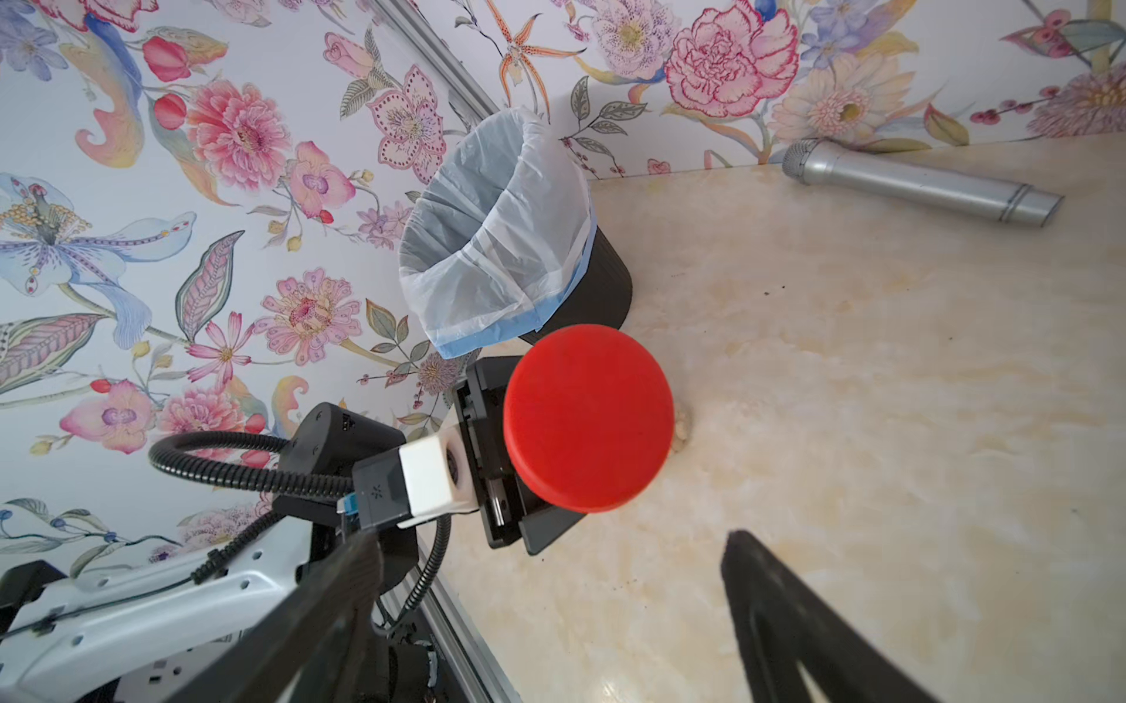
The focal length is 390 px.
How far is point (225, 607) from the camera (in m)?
0.27
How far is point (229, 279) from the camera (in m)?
0.58
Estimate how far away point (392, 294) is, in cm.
73.7
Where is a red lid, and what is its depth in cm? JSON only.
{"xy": [588, 399], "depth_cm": 15.1}
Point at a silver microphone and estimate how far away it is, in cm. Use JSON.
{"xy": [818, 162], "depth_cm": 45.1}
